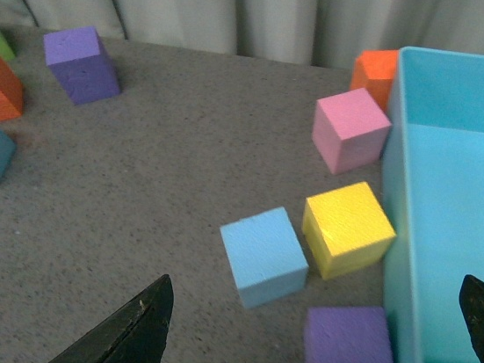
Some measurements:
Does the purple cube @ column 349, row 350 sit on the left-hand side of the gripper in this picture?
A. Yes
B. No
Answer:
B.
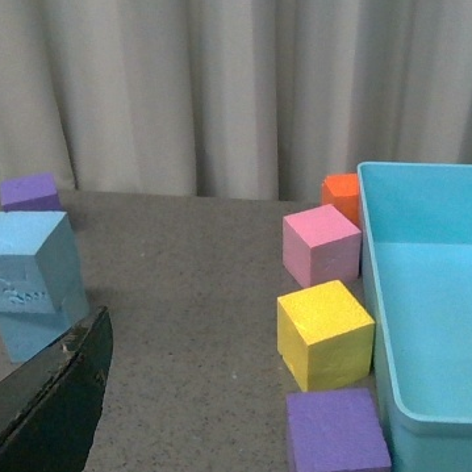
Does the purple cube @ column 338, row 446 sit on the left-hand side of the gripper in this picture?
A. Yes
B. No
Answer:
B.
